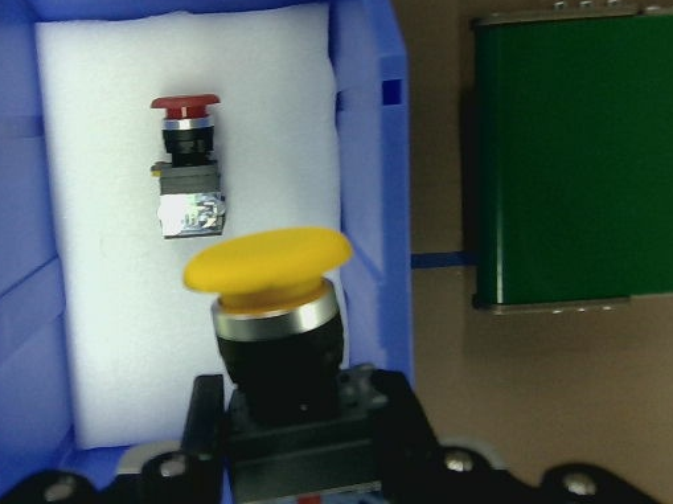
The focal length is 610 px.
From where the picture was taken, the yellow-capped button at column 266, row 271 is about 15 centimetres away.
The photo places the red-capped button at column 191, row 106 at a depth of 33 centimetres.
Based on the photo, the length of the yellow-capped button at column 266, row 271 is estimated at 4 centimetres.
